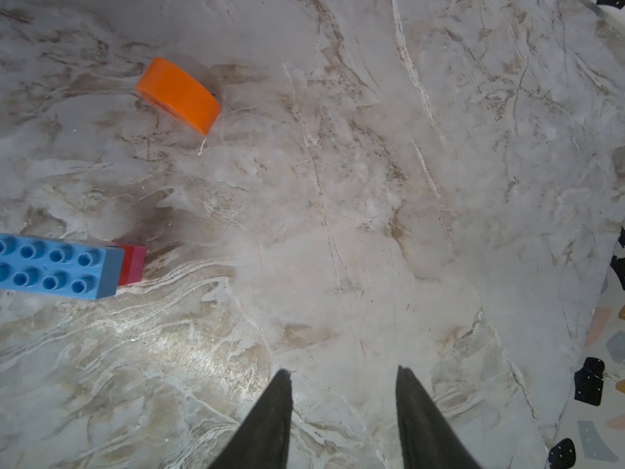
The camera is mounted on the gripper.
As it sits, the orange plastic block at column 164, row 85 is 3.8 cm tall.
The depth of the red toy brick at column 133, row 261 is 22.9 cm.
